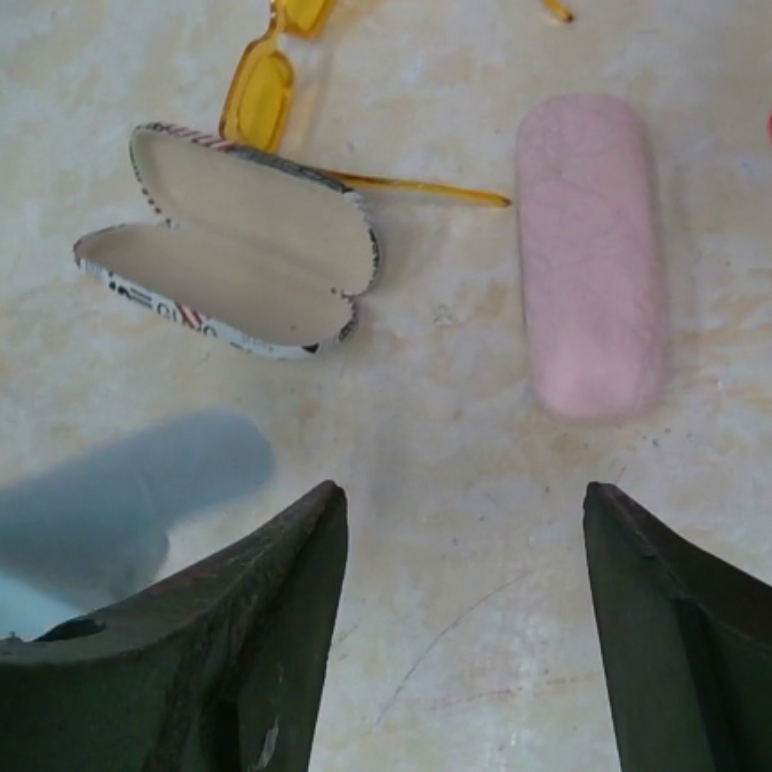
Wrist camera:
Estimate how far the pink case at (587, 238) sits to the left or right of the gripper tips. [centimeters] A rough figure will do.
Right: 5 cm.
Does the TCP fall short of the pink case at (587, 238) after 10 cm along its heading? Return a boolean.
True
